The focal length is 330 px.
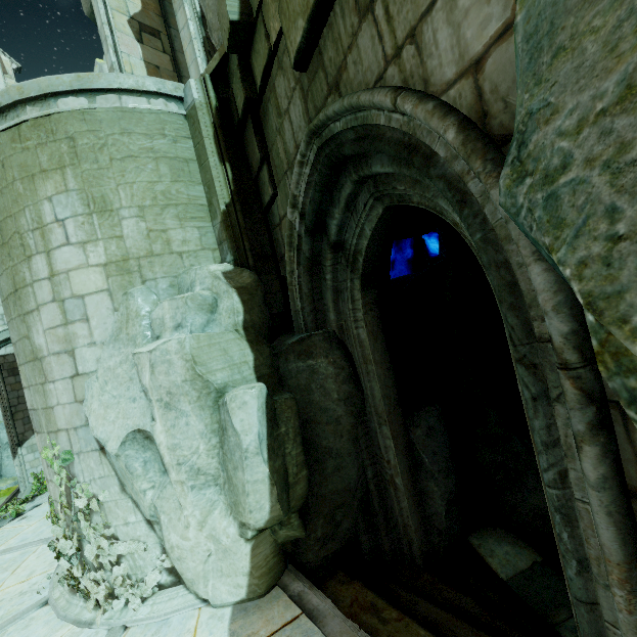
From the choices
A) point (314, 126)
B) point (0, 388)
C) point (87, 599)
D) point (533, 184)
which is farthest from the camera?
point (0, 388)

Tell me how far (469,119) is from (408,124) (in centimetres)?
53

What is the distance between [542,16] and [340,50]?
7.16ft

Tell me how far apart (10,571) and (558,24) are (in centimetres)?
1109

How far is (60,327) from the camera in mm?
4946

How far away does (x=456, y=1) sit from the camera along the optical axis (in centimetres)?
186

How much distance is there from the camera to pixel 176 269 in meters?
5.17

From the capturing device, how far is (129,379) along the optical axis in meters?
4.66

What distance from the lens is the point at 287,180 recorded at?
4.68 metres

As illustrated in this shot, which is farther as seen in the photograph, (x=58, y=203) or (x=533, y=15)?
(x=58, y=203)

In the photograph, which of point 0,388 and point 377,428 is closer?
point 377,428

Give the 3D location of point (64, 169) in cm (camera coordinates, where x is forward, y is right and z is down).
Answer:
(489, -377, -221)

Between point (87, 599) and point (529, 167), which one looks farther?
point (87, 599)

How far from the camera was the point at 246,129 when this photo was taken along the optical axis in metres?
5.36

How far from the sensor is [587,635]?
1953 millimetres

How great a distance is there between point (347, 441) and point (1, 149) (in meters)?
6.89

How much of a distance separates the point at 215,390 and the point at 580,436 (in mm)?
3730

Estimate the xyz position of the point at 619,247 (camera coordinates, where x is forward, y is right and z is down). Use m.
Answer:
(0.91, 0.84, -0.20)

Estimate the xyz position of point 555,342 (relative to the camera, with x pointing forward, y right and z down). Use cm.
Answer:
(162, 118, 12)

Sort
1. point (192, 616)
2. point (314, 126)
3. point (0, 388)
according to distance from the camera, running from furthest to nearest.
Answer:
point (0, 388) → point (192, 616) → point (314, 126)

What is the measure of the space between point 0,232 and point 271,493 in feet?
19.0

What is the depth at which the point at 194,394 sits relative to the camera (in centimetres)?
420

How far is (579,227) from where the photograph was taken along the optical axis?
1030 millimetres
